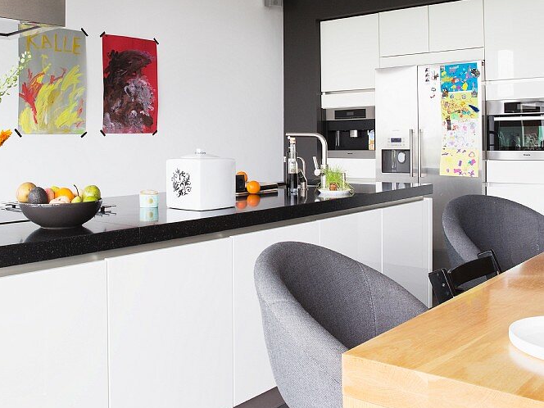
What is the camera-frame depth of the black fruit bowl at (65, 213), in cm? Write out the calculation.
Opposite edges: (20, 210), (101, 206)
True span across the line of sight: about 24.8 cm
Span in pixels = sqrt((101 - 20)^2 + (210 - 206)^2) = 81 px
Focal length: about 650 px
Depth = focal length * true span / span in pixels = 650 * 24.8 / 81 = 199.0 cm
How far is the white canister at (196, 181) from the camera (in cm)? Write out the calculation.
Opposite edges: (166, 181), (235, 181)
True span across the line of sight: about 26.3 cm
Span in pixels = 235 - 166 = 69 px
Depth = focal length * true span / span in pixels = 650 * 26.3 / 69 = 247.8 cm
